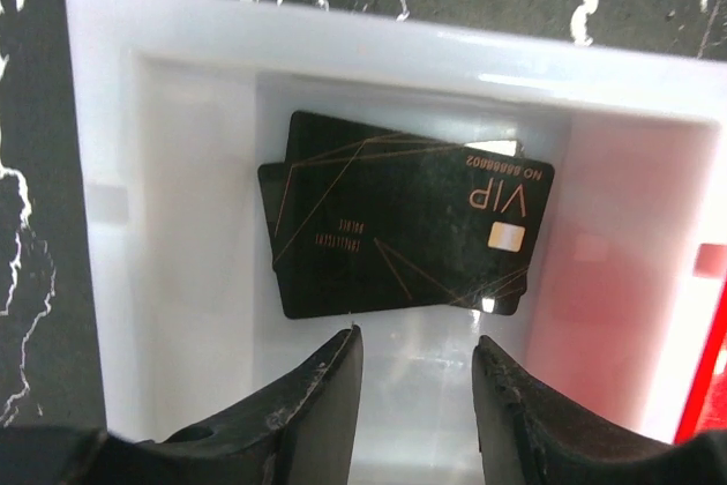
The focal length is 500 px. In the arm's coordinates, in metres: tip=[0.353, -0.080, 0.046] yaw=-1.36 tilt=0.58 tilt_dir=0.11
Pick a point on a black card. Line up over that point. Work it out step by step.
Black card: at (404, 213)
Where the gripper would land: (409, 310)
Gap right in the image ≈ -0.002 m
Gap up in the image ≈ 0.034 m
Image right, in the arm's axes = (cos(yaw), sin(yaw)) = (cos(-1.36), sin(-1.36)) = (0.209, -0.978)
Image up, in the arm's axes = (-sin(yaw), cos(yaw)) = (0.978, 0.209)
Move = gap right · image right + gap up · image up = -0.002 · (0.209, -0.978) + 0.034 · (0.978, 0.209) = (0.033, 0.009) m
Target = tip + move = (0.353, -0.080) + (0.033, 0.009) = (0.386, -0.071) m
Distance to move = √(0.033² + 0.009²) = 0.034 m
Already lined up (within 0.02 m)? 0.034 ≥ 0.02, so no
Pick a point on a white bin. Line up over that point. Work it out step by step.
White bin: at (173, 224)
Where the gripper would land: (409, 310)
Gap right in the image ≈ -0.077 m
Gap up in the image ≈ 0.031 m
Image right, in the arm's axes = (cos(yaw), sin(yaw)) = (cos(-1.36), sin(-1.36)) = (0.209, -0.978)
Image up, in the arm's axes = (-sin(yaw), cos(yaw)) = (0.978, 0.209)
Move = gap right · image right + gap up · image up = -0.077 · (0.209, -0.978) + 0.031 · (0.978, 0.209) = (0.014, 0.082) m
Target = tip + move = (0.353, -0.080) + (0.014, 0.082) = (0.367, 0.002) m
Distance to move = √(0.014² + 0.082²) = 0.083 m
Already lined up (within 0.02 m)? 0.083 ≥ 0.02, so no
